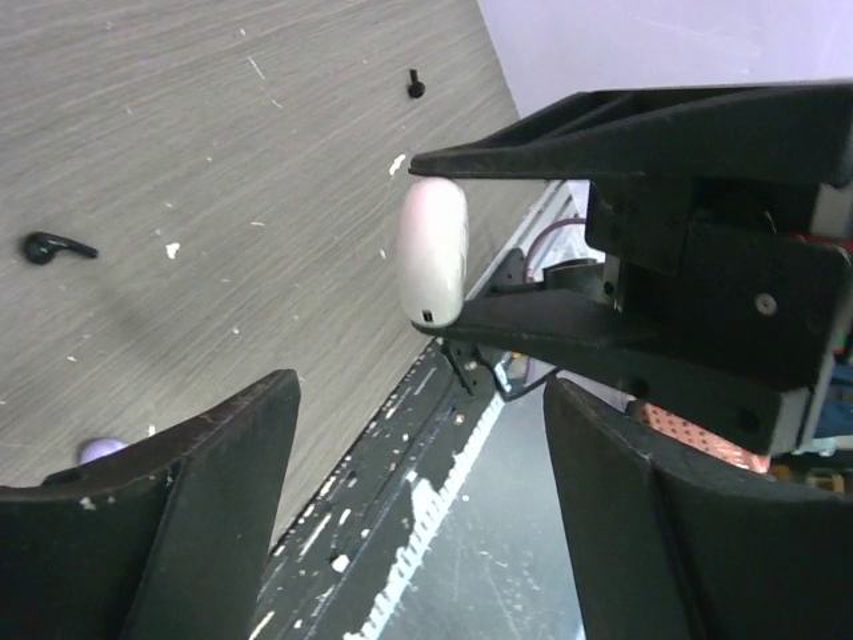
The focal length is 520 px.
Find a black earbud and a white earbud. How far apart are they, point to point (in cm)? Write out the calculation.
Black earbud: at (40, 247), depth ≈ 25.1 cm
White earbud: at (433, 219), depth ≈ 15.8 cm
Offset in the image plane ≈ 19.0 cm
Depth offset = 25.1 − 15.8 = 9.3 cm
Total distance = √(offset in the image plane² + depth offset²) = √(19.0² + 9.3²) = 21.2 cm
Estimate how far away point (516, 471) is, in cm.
59.1
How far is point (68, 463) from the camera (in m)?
0.26
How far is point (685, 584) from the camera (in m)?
0.07
